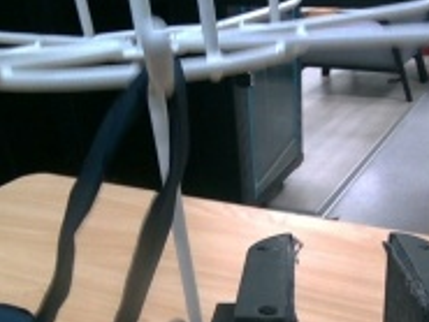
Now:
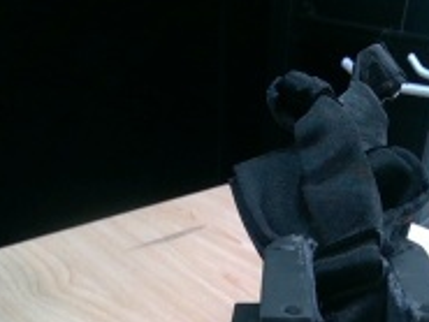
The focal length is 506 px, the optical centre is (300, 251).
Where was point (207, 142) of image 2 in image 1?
out of view
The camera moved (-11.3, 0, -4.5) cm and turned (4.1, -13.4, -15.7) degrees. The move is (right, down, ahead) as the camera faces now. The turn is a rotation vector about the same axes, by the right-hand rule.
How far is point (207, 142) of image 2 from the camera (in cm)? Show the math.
In image 1: out of view, so can't triangulate
Depth by eye ≈ 142.2 cm
